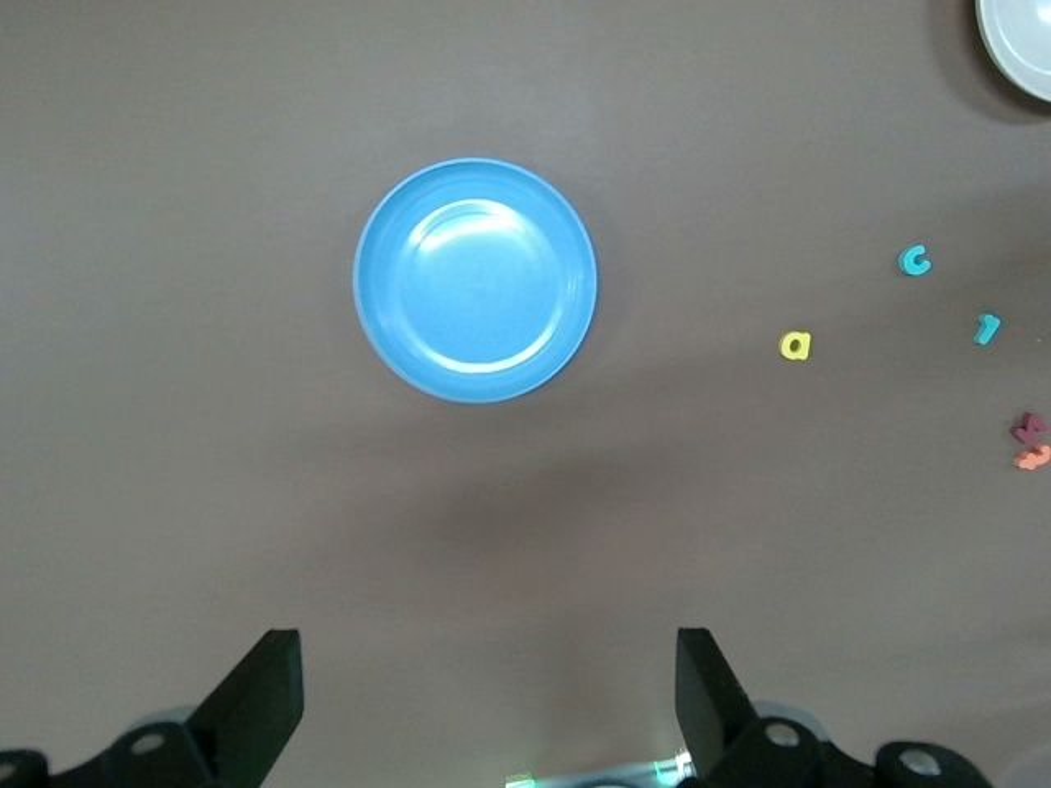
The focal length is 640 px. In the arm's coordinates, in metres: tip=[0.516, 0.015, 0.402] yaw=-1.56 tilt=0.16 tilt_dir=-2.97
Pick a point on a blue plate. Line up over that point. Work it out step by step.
Blue plate: pixel (477, 279)
Where the gripper would land: (505, 358)
Offset right in the image ≈ -0.021 m
Offset up in the image ≈ 0.068 m
Image right, in the arm's axes = (cos(yaw), sin(yaw)) = (cos(-1.56), sin(-1.56)) = (0.011, -1.000)
Image up, in the arm's axes = (-sin(yaw), cos(yaw)) = (1.000, 0.011)
Move = offset right × image right + offset up × image up = -0.021 × (0.011, -1.000) + 0.068 × (1.000, 0.011) = (0.068, 0.022) m
New position = tip + move = (0.516, 0.015) + (0.068, 0.022) = (0.584, 0.037) m
Distance to move = √(0.068² + 0.022²) = 0.071 m
Lined up before moving (within 0.02 m)? 0.071 ≥ 0.02, so no
